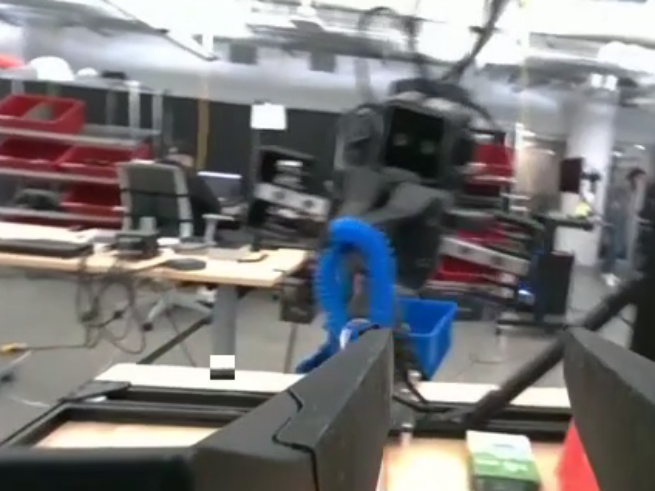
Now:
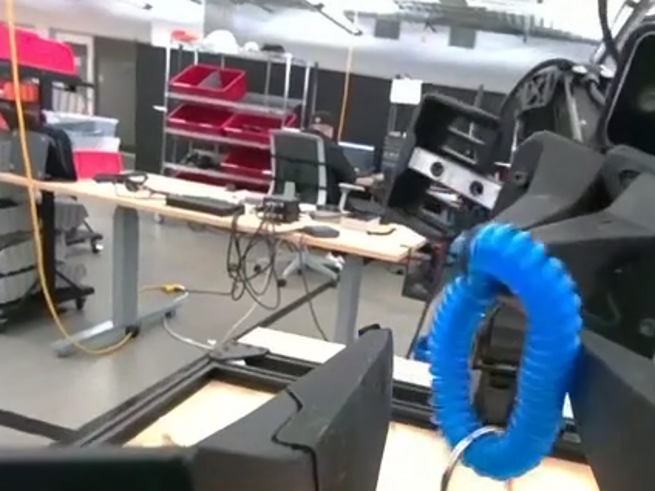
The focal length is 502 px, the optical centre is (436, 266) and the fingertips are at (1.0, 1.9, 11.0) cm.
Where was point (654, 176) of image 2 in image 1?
[410, 182]
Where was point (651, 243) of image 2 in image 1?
[413, 218]
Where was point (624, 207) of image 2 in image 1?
[396, 201]
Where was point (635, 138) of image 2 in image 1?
[399, 160]
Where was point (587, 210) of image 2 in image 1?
[378, 206]
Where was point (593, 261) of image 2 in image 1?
[391, 230]
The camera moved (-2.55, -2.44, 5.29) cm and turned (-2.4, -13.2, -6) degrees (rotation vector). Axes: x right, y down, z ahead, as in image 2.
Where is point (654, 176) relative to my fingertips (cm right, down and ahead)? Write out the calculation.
Same point in image 1: (410, 182)
Lens distortion: small
With the camera's turn undone = (410, 182) rotated by (2.4, 13.2, 6) degrees = (537, 162)
Disparity in x = 537 - 654 = -117 px
Pixels from centre = 537 - 436 = 101 px
Depth = (focal length * move right - pixels from centre * move ahead) / disparity = (502 * (-2.55) - 101 * 5.29) / (-117) = (-1280.1 - 534.29) / (-117) = -1814.39 / (-117) = 15.5 cm
Right of the camera = (x - centre x) * depth / focal length = (654 - 436) * 15.5 / 502 = 6.7 cm
Down from the camera = (y - centre y) * depth / focal length = (176 - 266) * 15.5 / 502 = -2.8 cm
From the fingertips = (right, down, depth) - fingertips = (6.7, -2.8, 15.5) - (1.0, 1.9, 11.0) = (5.7, -4.7, 4.5) cm
Between the fingers? no
